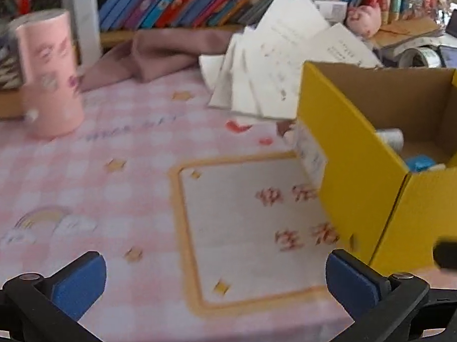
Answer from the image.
To drop the pink tumbler out of the shot soonest, which way should the camera pan, left or right? Answer in JSON.

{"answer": "right"}

Were the pink tumbler exchanged with an item placed at the very middle of the picture, in which direction, left or right, would the pink tumbler be carried? Answer in JSON.

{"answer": "right"}

If this photo were cut into a left photo and a right photo, which one, right or left, would the yellow cardboard box located at <366, 180> mostly fit into? Answer in JSON.

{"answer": "right"}

